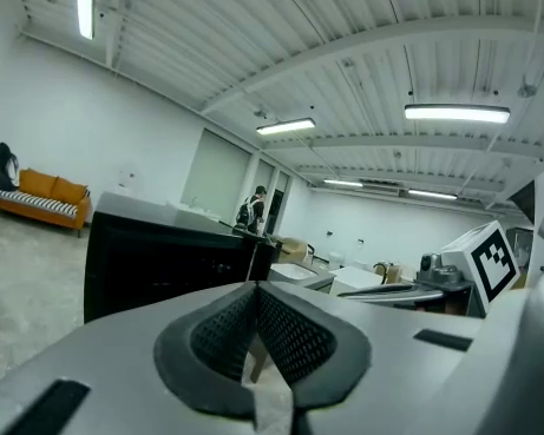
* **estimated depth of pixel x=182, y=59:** 1.76 m
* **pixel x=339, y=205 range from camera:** 5.36 m
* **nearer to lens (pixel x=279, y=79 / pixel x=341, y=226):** pixel x=279, y=79
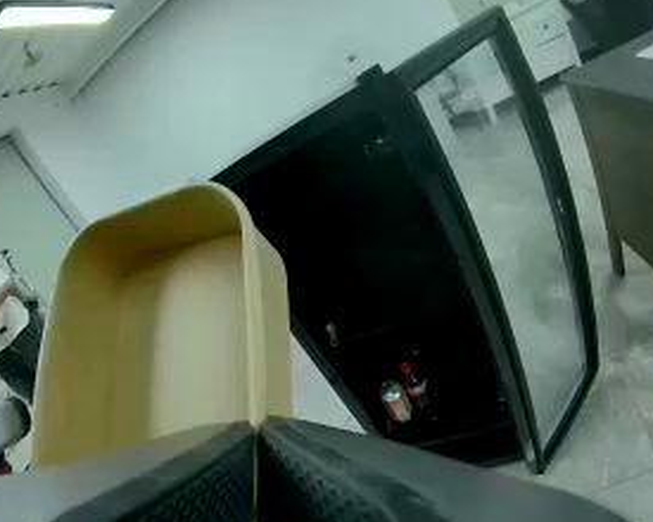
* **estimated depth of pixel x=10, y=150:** 2.89 m
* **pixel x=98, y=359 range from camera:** 0.15 m
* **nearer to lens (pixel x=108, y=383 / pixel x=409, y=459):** pixel x=409, y=459
